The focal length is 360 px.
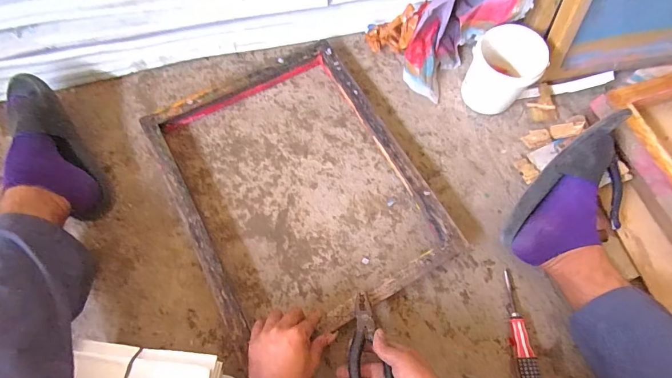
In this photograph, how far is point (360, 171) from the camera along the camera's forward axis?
68.4 centimetres

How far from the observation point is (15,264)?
1.518 ft

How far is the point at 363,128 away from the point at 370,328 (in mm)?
369

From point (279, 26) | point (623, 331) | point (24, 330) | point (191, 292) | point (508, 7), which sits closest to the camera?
point (24, 330)

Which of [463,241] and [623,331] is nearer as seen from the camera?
[623,331]

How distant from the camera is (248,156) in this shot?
684 mm

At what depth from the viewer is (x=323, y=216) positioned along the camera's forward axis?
0.654 meters

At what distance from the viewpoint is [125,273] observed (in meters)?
0.596

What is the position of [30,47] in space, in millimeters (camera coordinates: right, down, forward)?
(-544, -253, 645)

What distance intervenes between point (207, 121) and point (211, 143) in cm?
5.1

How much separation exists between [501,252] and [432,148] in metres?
0.227

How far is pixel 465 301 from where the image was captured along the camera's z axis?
604 mm

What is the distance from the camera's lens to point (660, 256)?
2.005 ft

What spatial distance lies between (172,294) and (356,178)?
37.0 cm

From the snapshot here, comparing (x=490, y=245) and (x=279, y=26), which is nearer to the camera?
(x=490, y=245)

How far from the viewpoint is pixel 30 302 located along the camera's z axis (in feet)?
1.404

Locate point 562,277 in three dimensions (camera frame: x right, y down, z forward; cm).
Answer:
(35.3, 13.8, 56.7)

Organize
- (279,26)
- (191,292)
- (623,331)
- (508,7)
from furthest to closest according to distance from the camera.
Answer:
(279,26)
(508,7)
(191,292)
(623,331)

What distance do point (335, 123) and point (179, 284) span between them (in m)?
0.401

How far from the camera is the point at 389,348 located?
48.2 cm

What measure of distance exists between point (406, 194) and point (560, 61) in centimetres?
40.4

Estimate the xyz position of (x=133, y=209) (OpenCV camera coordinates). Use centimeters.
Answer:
(-35.6, 3.7, 63.8)

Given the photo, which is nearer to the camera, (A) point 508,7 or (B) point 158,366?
(B) point 158,366
